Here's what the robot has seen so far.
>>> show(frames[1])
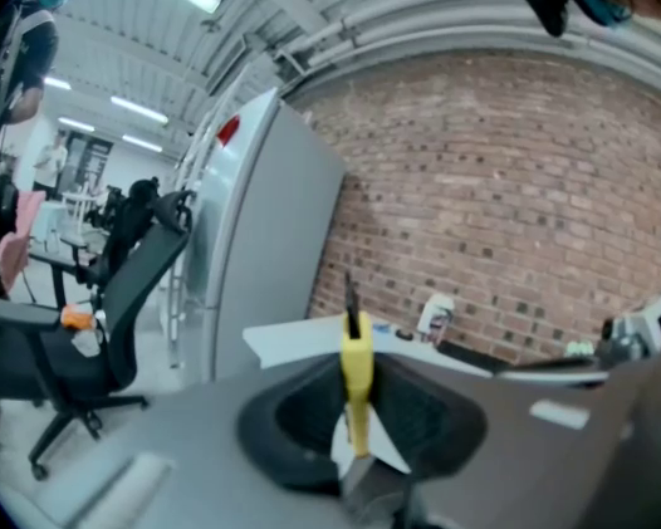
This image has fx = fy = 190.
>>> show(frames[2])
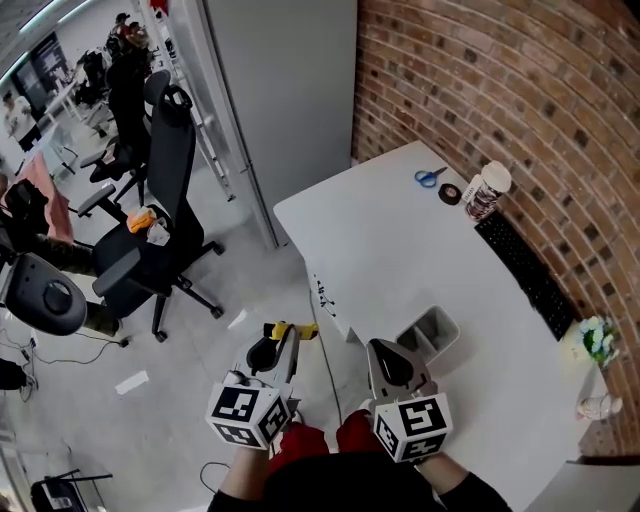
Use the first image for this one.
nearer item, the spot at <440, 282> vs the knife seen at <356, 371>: the knife seen at <356, 371>
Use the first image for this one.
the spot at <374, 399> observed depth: 9.6 centimetres
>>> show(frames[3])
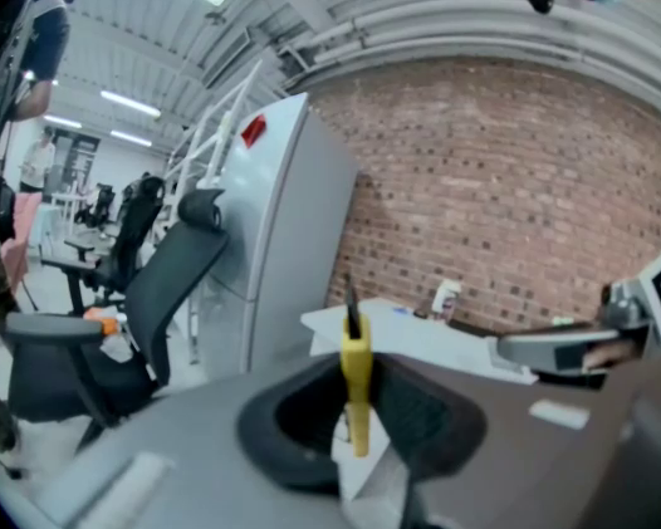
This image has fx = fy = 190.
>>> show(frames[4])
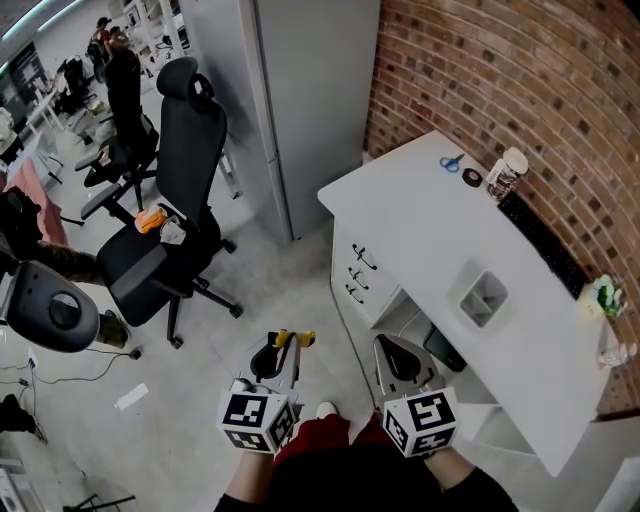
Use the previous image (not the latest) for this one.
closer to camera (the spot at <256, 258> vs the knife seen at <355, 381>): the knife seen at <355, 381>
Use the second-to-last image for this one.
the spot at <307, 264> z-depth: 90.7 centimetres
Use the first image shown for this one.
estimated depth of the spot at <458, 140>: 65.8 centimetres
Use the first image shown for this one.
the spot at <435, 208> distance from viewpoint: 71.5 centimetres
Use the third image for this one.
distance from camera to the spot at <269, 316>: 78.5 centimetres
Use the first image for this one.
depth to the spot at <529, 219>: 47.3 centimetres
